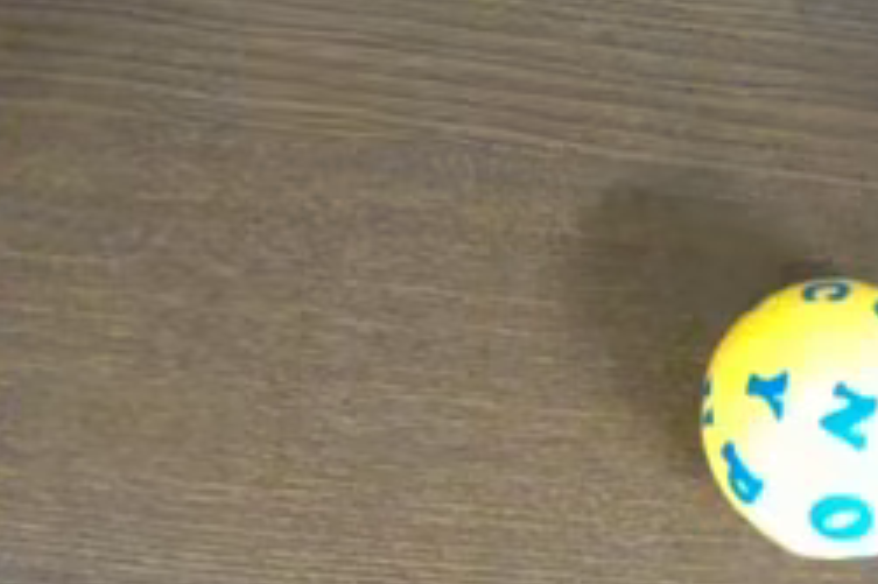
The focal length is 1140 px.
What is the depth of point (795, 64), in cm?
33.4
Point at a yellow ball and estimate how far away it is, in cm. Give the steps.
Position in the image: (844, 424)
Edge pixels: (826, 282), (860, 553)
Size in the image = √((860 - 826)² + (553 - 282)²) = 273 px
Real size ≈ 6.2 cm
Distance from the camera = focal length × real size / size in the image = 1140 × 6.2 / 273 = 25.9 cm
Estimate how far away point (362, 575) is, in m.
0.30
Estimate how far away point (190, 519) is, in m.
0.30
